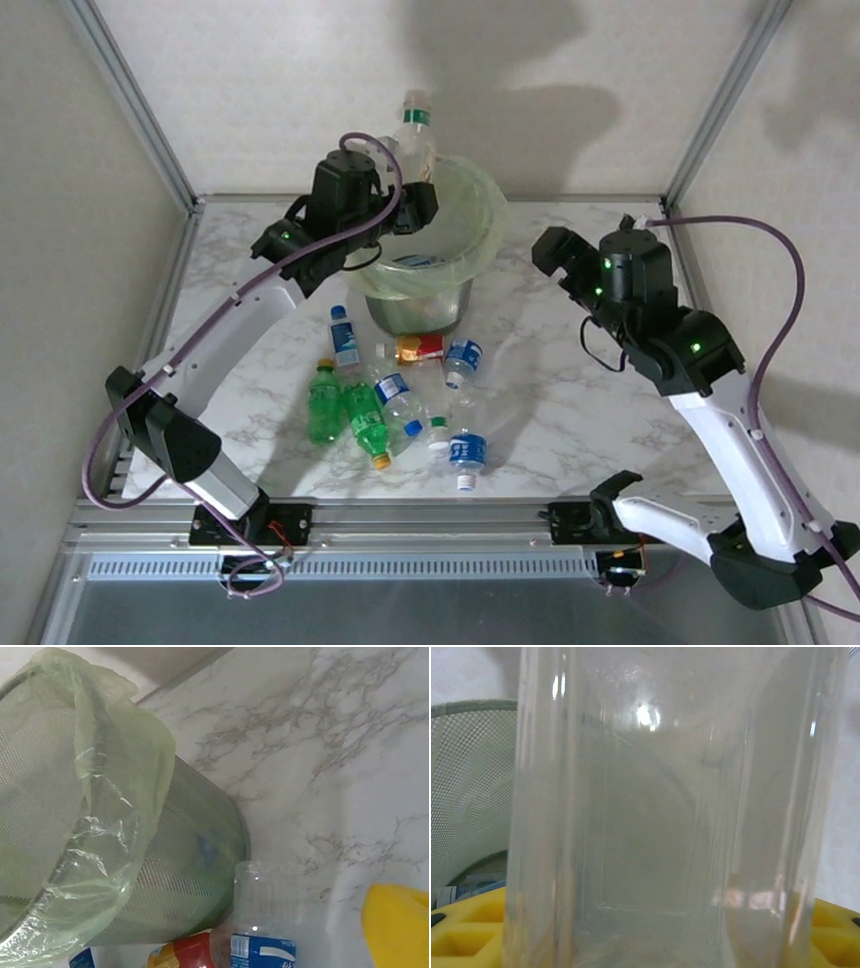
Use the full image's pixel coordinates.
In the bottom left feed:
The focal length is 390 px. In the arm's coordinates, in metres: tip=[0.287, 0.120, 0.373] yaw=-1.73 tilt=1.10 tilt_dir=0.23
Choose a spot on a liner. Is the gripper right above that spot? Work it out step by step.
Liner: pixel (120, 760)
Going straight down, the gripper lands at: (422, 962)
Error right in the picture ≈ -0.100 m
Error up in the picture ≈ 0.110 m
Picture right, in the arm's axes = (cos(yaw), sin(yaw)) = (cos(-1.73), sin(-1.73)) = (-0.159, -0.987)
Picture up, in the arm's axes = (-sin(yaw), cos(yaw)) = (0.987, -0.159)
Move = error right * picture right + error up * picture up = -0.100 * (-0.159, -0.987) + 0.110 * (0.987, -0.159) = (0.124, 0.081) m
New position = tip + move = (0.287, 0.120) + (0.124, 0.081) = (0.411, 0.201) m
Distance to move = sqrt(0.124^2 + 0.081^2) = 0.148 m
Lined up (within 0.02 m)? 0.148 >= 0.02, so no
